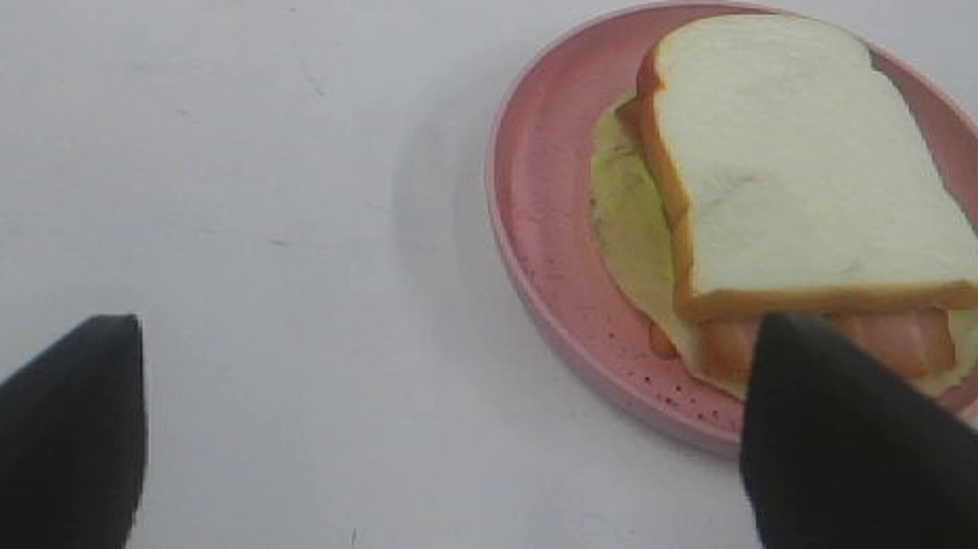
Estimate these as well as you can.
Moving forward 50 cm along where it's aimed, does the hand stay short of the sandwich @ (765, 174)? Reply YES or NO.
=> NO
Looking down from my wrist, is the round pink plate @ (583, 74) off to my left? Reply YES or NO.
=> NO
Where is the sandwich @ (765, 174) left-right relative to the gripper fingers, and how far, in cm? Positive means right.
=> 12.1
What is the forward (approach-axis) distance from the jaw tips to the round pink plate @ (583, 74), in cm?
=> 33.3
